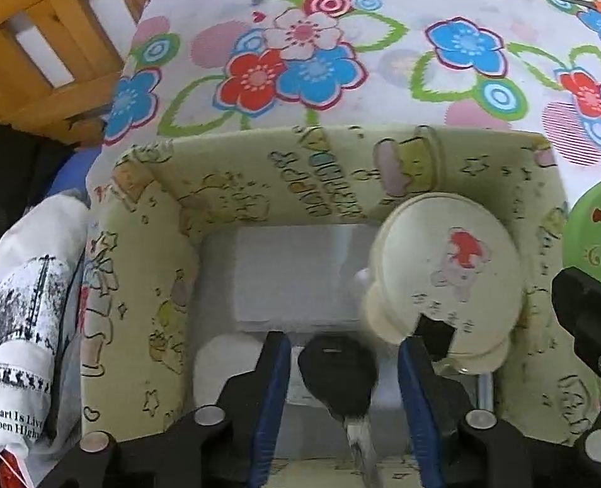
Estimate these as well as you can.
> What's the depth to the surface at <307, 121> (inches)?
It's about 10.8 in away.
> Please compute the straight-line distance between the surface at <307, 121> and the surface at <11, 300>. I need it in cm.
Just about 41.5 cm.
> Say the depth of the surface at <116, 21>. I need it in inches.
Approximately 19.9 in.
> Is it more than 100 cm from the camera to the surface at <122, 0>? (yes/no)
No.
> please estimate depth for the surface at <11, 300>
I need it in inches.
Roughly 15.0 in from the viewpoint.
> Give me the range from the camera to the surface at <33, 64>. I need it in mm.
Maybe 532 mm.
